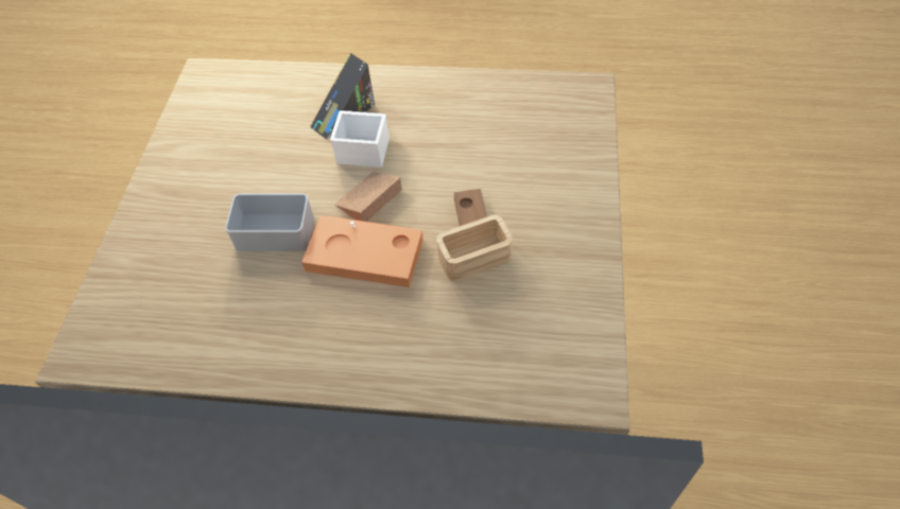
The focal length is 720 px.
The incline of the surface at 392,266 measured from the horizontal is 0°.
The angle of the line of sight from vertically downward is 35°.
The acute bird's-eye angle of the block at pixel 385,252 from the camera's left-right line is 12°.
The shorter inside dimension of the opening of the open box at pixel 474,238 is 0.046 m.
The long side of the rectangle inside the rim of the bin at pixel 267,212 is 0.119 m.
